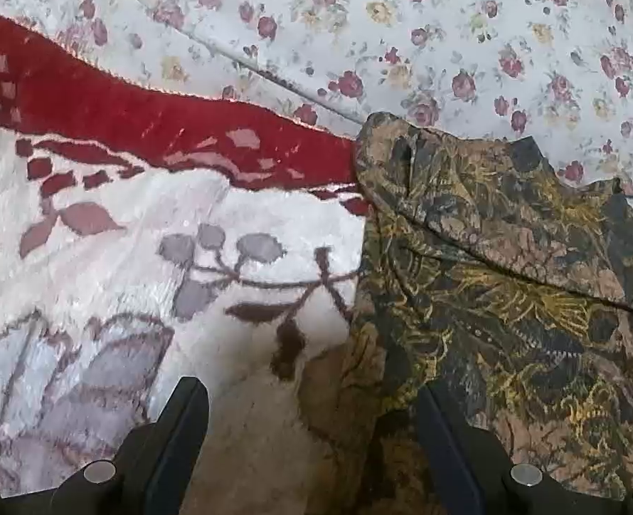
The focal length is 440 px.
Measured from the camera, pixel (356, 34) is 372 mm away.
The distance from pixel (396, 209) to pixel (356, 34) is 203 mm.
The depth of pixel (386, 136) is 334 mm.
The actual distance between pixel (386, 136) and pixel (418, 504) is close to 266 mm.
